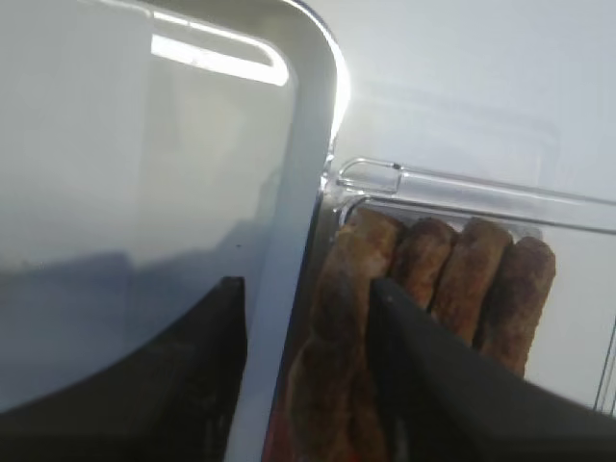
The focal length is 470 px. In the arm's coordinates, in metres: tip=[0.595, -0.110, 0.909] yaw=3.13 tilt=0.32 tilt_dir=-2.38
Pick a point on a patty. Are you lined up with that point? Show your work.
Patty: at (339, 318)
Where the gripper would land: (303, 305)
Error right in the picture ≈ 0.009 m
Error up in the picture ≈ -0.003 m
Picture right, in the arm's axes = (cos(yaw), sin(yaw)) = (cos(3.13), sin(3.13)) = (-1.000, 0.012)
Picture up, in the arm's axes = (-sin(yaw), cos(yaw)) = (-0.012, -1.000)
Move = error right · picture right + error up · picture up = 0.009 · (-1.000, 0.012) + (-0.003) · (-0.012, -1.000) = (-0.009, 0.003) m
Goal = tip + move = (0.595, -0.110) + (-0.009, 0.003) = (0.586, -0.107) m
Length of the move = √((-0.009)² + 0.003²) = 0.009 m
Lined up (within 0.02 m)? 0.009 < 0.02, so yes
